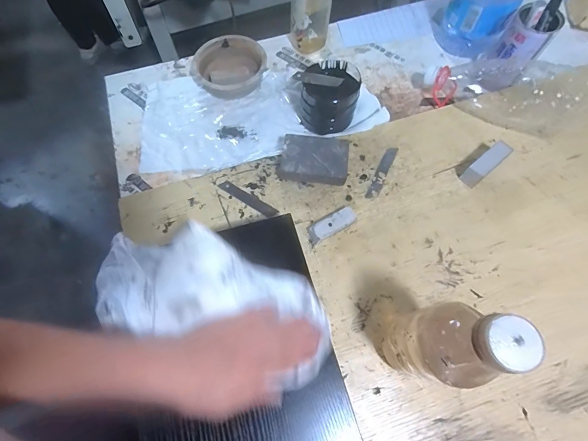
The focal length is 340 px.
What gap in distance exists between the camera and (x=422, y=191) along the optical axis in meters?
0.536

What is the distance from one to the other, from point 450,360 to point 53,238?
1.764 metres

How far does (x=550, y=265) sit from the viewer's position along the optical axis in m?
0.490

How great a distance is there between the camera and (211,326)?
362 mm

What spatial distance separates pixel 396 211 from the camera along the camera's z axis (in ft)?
1.710

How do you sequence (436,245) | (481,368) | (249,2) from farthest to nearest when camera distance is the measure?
1. (249,2)
2. (436,245)
3. (481,368)

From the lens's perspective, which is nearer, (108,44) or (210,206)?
(210,206)

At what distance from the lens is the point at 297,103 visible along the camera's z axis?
61.3 cm

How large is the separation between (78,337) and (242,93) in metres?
0.474

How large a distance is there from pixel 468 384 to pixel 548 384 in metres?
0.217

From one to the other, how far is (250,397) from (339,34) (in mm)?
668

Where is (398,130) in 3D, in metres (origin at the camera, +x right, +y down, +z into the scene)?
(0.170, -0.149, 0.577)

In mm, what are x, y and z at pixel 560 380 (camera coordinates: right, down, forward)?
(319, 192, 438)

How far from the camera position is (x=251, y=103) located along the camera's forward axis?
0.615 m

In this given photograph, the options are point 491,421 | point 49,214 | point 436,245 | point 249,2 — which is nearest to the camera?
point 491,421

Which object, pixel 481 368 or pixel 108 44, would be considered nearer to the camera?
pixel 481 368

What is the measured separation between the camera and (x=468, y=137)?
57.3 centimetres

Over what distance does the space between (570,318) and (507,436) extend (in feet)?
0.565

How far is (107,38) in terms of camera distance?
6.173 ft

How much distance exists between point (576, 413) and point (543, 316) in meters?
0.109

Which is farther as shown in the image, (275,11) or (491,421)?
(275,11)

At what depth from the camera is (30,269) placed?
1448 mm

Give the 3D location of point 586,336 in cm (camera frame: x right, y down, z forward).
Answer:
(36.6, 14.5, 46.1)
